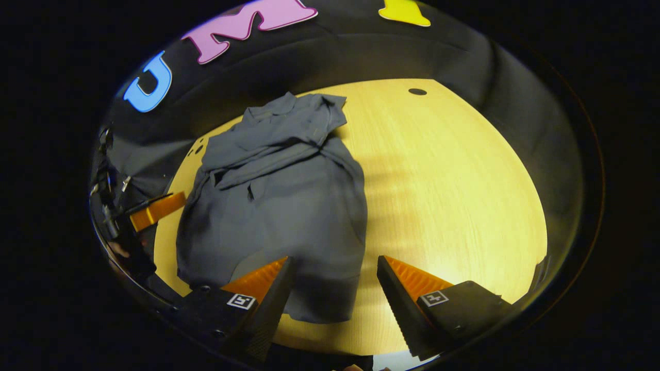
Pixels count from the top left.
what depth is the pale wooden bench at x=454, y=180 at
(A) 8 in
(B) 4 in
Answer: (A) 8 in
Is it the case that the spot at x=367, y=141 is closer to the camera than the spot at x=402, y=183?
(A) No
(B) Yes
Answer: (A) No
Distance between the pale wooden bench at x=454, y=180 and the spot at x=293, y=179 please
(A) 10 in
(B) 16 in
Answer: (A) 10 in
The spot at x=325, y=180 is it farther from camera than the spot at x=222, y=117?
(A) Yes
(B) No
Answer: (B) No
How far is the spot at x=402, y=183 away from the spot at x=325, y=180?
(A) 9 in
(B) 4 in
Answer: (B) 4 in
